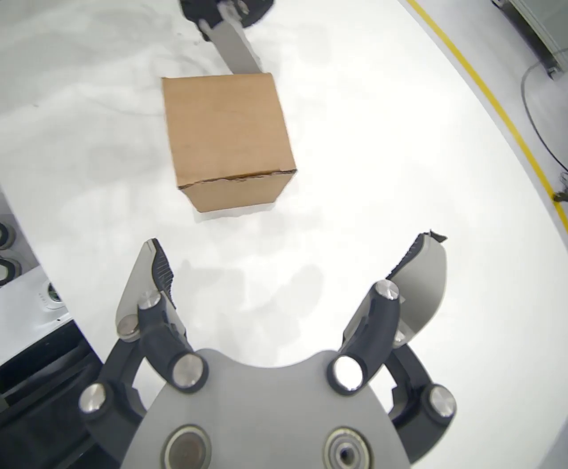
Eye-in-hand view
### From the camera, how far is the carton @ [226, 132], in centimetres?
The carton @ [226, 132] sits about 14.3cm away.

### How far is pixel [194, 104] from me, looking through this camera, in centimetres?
14.2cm, roughly.

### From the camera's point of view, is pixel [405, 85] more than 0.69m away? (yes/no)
No.

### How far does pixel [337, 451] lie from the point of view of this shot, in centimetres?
Depth: 4.4cm.

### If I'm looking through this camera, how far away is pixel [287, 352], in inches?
Maybe 8.4in.

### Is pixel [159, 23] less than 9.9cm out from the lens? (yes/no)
No.

